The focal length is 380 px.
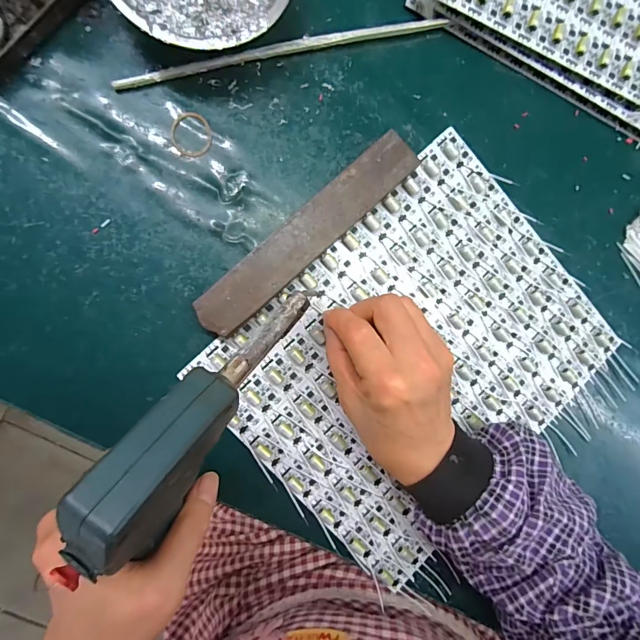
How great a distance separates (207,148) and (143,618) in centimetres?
28.6

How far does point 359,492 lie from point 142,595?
0.16 meters

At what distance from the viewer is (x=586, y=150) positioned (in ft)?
1.09

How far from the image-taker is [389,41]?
30.0 centimetres

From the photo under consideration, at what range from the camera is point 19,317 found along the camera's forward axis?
260mm

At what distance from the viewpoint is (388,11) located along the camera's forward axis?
0.983 feet

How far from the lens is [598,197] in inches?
13.17

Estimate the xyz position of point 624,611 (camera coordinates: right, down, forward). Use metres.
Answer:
(0.195, 0.187, 0.243)

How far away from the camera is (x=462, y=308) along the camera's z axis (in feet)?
1.01

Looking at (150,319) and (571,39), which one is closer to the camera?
(150,319)

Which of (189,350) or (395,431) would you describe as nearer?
(395,431)

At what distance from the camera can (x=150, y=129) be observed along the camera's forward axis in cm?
27.1

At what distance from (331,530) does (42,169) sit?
334 millimetres

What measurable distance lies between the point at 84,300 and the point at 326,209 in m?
0.18

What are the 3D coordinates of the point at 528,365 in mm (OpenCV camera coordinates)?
(175, 38, 317)

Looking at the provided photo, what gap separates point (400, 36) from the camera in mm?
300

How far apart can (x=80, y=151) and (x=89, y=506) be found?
0.24 metres

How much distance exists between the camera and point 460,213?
30.8cm

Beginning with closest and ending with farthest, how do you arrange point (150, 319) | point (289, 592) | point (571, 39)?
point (150, 319)
point (571, 39)
point (289, 592)

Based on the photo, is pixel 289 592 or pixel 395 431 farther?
pixel 289 592

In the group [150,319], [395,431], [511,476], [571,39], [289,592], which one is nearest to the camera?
[395,431]

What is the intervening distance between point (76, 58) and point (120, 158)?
73mm

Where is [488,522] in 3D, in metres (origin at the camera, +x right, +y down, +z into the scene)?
(0.106, 0.128, 0.238)
